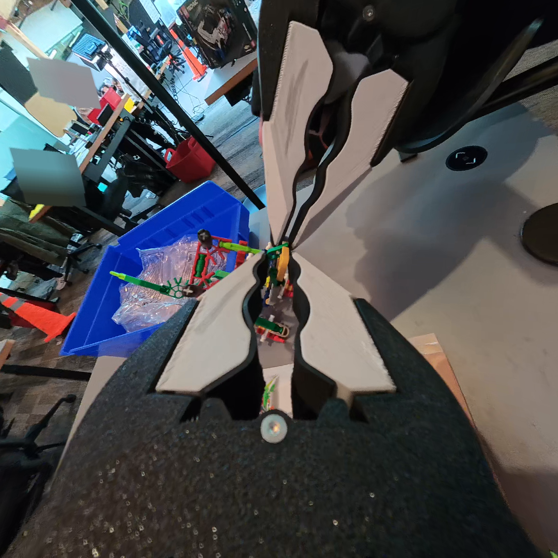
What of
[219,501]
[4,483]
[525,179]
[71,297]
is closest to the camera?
[219,501]

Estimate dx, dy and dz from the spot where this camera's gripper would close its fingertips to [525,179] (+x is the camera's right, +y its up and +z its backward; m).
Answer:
(0.228, 0.076, -0.065)

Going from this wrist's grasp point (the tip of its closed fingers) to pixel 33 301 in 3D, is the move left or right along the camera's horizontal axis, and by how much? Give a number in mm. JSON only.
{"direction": "left", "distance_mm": 3339}

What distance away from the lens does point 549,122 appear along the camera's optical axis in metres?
0.890

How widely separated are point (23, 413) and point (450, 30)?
3642mm

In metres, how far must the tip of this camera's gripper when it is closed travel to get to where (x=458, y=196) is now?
0.218

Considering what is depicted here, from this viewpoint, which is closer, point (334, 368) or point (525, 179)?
point (334, 368)

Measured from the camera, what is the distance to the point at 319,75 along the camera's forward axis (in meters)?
0.111

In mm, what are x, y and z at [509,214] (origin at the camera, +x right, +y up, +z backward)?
(208, 58, -211)

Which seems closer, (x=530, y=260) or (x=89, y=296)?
(x=530, y=260)

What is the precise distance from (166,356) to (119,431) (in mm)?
21

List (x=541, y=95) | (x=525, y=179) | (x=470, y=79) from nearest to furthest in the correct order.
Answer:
(x=470, y=79) < (x=525, y=179) < (x=541, y=95)

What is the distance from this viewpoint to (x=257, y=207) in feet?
5.010

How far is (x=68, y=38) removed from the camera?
13.902 feet

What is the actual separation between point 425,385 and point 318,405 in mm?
31

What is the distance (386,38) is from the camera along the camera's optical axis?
0.109 metres

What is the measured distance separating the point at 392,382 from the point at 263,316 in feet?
0.815

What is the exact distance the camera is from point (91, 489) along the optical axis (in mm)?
44

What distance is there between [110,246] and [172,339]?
19.17 inches

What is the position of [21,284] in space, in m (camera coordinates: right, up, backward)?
(-5.233, -0.109, -4.750)

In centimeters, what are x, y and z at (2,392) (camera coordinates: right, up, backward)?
(-335.9, -137.8, -284.4)

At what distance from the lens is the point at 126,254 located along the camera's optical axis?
47.1 cm

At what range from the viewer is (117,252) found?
0.464m

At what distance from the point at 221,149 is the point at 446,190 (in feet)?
8.742

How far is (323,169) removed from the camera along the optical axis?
12.6cm

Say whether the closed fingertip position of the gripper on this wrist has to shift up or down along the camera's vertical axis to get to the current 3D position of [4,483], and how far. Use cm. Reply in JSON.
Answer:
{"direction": "down", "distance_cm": 74.7}

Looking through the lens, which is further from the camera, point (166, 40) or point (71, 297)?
point (166, 40)
